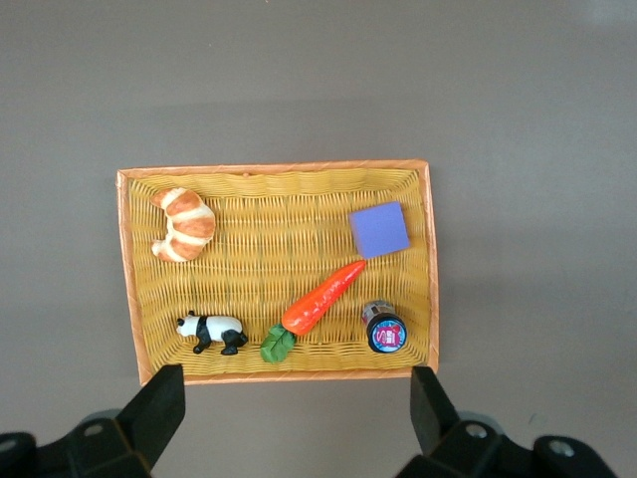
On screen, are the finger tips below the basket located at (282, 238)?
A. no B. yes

B

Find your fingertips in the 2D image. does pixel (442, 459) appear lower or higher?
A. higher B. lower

B

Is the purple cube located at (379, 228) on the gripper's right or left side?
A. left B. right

B

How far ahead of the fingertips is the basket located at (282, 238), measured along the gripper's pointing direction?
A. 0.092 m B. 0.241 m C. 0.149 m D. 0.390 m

D

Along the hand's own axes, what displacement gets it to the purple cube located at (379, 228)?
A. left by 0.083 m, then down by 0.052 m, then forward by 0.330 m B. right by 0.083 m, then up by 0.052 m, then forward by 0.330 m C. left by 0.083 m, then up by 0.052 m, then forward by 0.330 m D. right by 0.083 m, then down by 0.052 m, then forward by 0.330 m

B

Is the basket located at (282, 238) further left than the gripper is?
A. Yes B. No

A

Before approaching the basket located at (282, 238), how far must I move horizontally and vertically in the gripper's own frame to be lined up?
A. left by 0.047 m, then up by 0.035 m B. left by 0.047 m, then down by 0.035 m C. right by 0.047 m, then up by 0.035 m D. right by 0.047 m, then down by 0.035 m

A

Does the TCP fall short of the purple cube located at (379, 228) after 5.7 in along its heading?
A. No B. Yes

B

